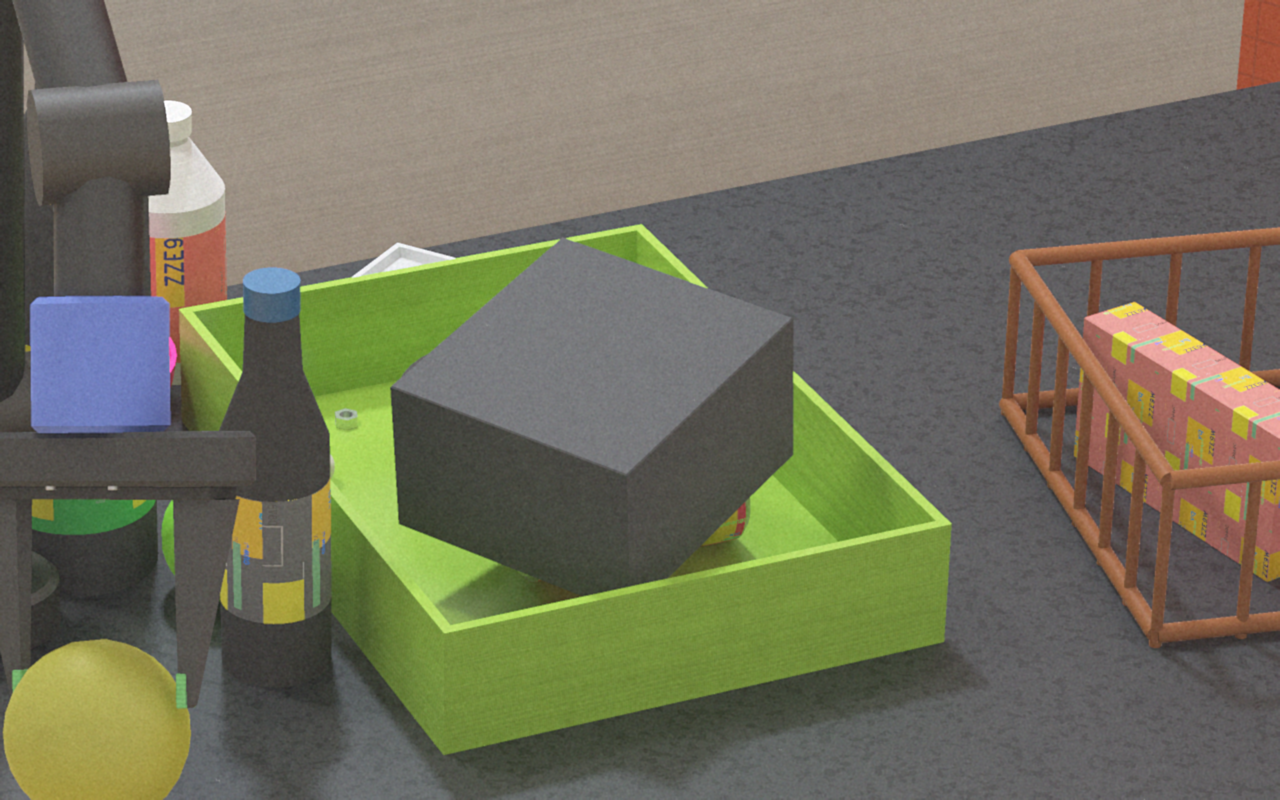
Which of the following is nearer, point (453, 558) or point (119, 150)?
point (119, 150)

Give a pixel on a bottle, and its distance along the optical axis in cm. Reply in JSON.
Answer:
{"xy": [280, 503], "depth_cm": 252.5}

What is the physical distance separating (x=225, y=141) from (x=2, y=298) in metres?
0.777

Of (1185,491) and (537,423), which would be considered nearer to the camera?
(537,423)

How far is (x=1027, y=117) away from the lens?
140.08 inches

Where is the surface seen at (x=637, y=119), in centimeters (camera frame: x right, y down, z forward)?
(-0.2, -20.0, 339.9)

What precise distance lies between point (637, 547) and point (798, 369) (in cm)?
39.3

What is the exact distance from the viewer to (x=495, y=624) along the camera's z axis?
2499 mm

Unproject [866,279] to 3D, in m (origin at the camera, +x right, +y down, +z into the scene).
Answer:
(0.144, -0.076, 3.028)

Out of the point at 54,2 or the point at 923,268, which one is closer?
the point at 54,2

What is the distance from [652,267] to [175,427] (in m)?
0.307

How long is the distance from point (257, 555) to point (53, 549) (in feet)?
0.523

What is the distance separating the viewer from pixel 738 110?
343.6cm

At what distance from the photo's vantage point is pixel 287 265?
10.893ft

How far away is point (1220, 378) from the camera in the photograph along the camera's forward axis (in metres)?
2.721

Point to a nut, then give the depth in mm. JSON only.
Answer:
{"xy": [346, 419], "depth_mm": 2827}

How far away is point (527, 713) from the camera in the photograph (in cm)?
253.5

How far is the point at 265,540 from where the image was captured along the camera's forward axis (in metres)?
2.536

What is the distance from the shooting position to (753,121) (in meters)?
3.446
